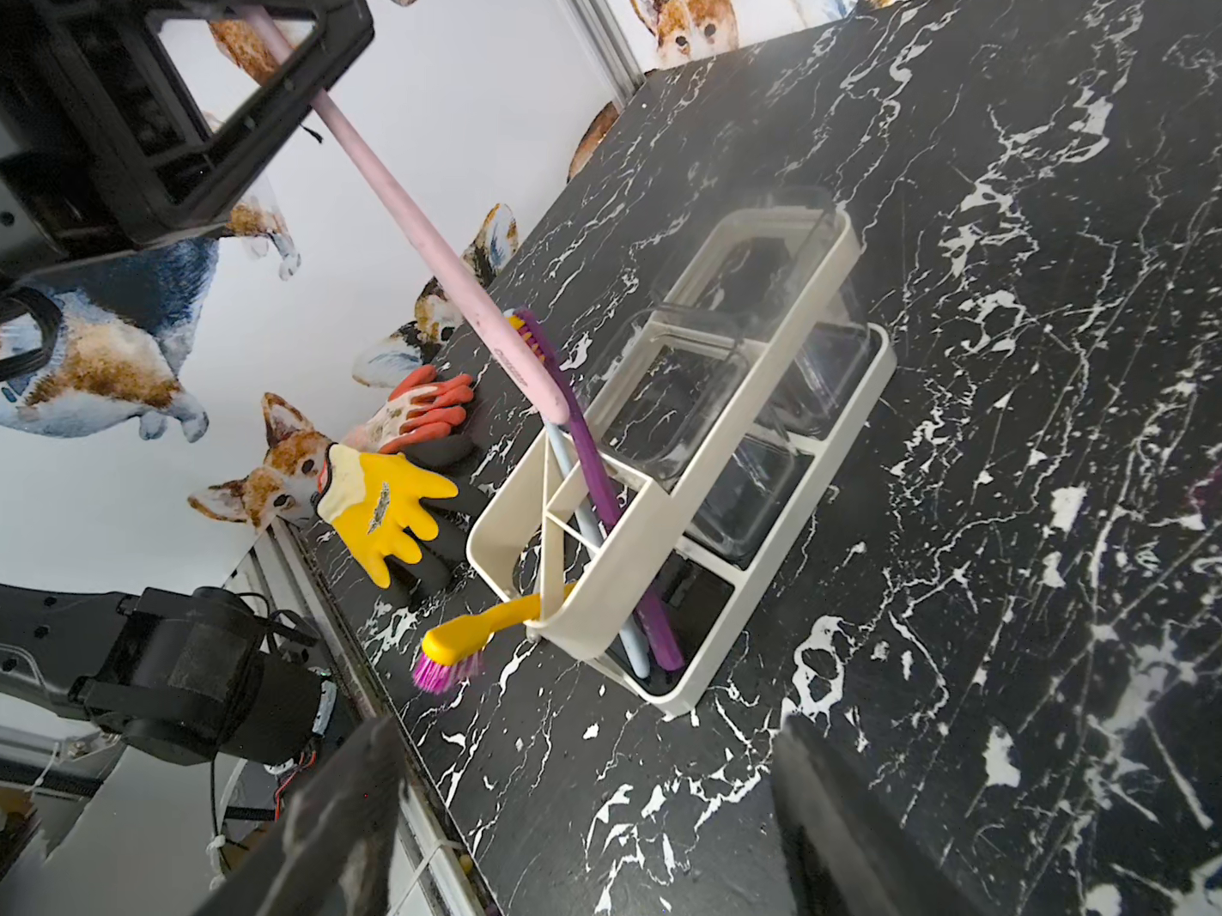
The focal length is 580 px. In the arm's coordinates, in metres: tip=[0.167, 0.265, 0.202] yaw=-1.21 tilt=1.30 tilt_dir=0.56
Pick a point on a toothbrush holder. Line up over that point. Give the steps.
Toothbrush holder: at (619, 599)
Where the gripper would land: (890, 899)
Offset right in the picture ≈ -0.053 m
Offset up in the picture ≈ 0.083 m
Picture right, in the arm's axes = (cos(yaw), sin(yaw)) = (cos(-1.21), sin(-1.21)) = (0.353, -0.936)
Picture up, in the arm's axes = (-sin(yaw), cos(yaw)) = (0.936, 0.353)
Move = offset right · picture right + offset up · picture up = -0.053 · (0.353, -0.936) + 0.083 · (0.936, 0.353) = (0.059, 0.079) m
Target = tip + move = (0.167, 0.265) + (0.059, 0.079) = (0.226, 0.344) m
Distance to move = √(0.059² + 0.079²) = 0.099 m
Already lined up (within 0.02 m)? 0.099 ≥ 0.02, so no
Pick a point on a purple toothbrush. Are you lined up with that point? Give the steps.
Purple toothbrush: at (592, 472)
Where the gripper would land: (890, 899)
Offset right in the picture ≈ -0.047 m
Offset up in the picture ≈ 0.124 m
Picture right, in the arm's axes = (cos(yaw), sin(yaw)) = (cos(-1.21), sin(-1.21)) = (0.353, -0.936)
Picture up, in the arm's axes = (-sin(yaw), cos(yaw)) = (0.936, 0.353)
Move = offset right · picture right + offset up · picture up = -0.047 · (0.353, -0.936) + 0.124 · (0.936, 0.353) = (0.099, 0.088) m
Target = tip + move = (0.167, 0.265) + (0.099, 0.088) = (0.266, 0.353) m
Distance to move = √(0.099² + 0.088²) = 0.132 m
Lined up (within 0.02 m)? 0.132 ≥ 0.02, so no
